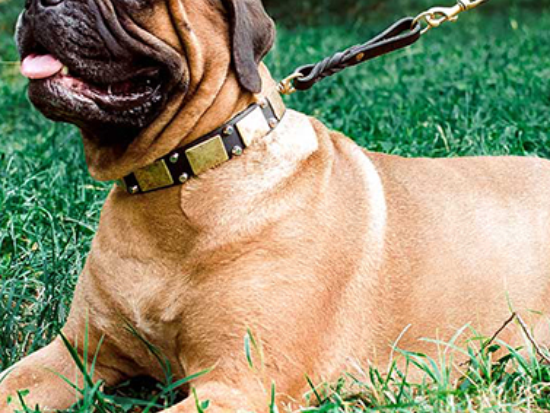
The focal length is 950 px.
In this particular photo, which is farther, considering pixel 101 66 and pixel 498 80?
pixel 498 80

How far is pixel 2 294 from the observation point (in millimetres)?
3325

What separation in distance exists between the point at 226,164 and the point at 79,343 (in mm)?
706

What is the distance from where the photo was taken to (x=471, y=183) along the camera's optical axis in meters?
3.12

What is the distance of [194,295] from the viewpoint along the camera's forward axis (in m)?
2.56

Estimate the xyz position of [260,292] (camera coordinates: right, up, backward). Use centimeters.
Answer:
(-4, -23, -252)

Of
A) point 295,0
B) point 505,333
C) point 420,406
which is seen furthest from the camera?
point 295,0

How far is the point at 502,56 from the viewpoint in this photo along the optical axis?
300 inches

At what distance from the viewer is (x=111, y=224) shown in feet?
9.25

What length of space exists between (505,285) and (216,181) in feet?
3.23

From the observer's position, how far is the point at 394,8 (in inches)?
493

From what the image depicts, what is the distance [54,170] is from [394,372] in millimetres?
2337

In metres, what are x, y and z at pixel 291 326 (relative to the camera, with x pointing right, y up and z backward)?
(0.04, -0.32, -2.54)

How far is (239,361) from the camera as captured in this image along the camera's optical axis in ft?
8.04

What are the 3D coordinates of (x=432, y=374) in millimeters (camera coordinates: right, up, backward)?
(435, -463, -2606)

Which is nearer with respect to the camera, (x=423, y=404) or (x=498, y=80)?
(x=423, y=404)

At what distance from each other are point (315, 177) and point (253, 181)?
8.5 inches

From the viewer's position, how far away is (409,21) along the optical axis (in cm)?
337

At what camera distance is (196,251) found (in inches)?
103

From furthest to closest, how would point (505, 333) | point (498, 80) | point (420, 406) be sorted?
1. point (498, 80)
2. point (505, 333)
3. point (420, 406)

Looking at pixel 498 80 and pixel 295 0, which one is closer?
pixel 498 80

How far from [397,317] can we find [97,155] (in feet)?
3.33

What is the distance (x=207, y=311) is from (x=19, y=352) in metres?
0.89
